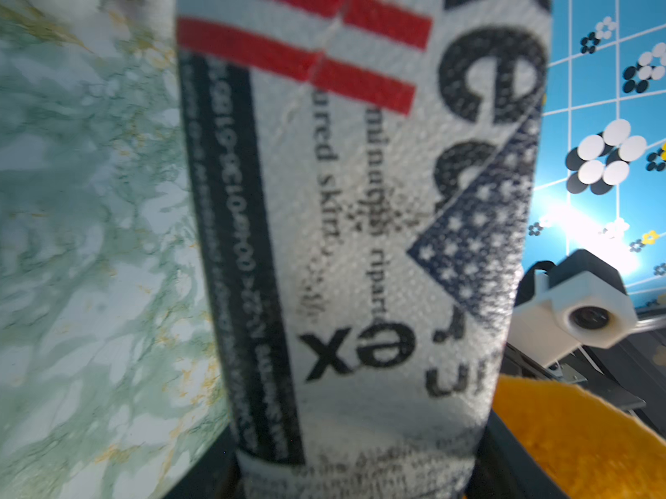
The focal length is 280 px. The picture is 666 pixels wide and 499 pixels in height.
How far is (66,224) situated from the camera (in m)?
0.32

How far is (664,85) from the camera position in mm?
440

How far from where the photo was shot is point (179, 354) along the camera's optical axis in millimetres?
406

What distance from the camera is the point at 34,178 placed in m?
0.30

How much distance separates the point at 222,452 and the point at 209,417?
43.0cm

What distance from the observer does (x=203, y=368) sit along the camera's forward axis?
43.9 cm

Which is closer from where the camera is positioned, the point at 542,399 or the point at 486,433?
the point at 486,433

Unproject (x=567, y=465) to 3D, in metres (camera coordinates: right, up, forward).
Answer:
(0.082, -0.071, 0.094)

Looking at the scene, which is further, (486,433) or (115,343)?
(115,343)

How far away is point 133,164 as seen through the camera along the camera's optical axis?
1.316ft

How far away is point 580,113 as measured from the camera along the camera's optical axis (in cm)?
48.6

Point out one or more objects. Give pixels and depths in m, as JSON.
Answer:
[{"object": "cloth", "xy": [588, 441], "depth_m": 0.097}, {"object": "case", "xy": [359, 238], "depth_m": 0.050}]

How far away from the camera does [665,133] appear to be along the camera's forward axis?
463 millimetres

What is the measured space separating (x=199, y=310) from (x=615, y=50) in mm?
838

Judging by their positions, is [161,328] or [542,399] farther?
[161,328]

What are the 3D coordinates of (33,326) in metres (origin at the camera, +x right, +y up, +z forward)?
(-0.260, -0.062, 0.277)

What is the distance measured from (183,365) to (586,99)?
2.641 ft

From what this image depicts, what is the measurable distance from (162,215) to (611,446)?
19.41 inches
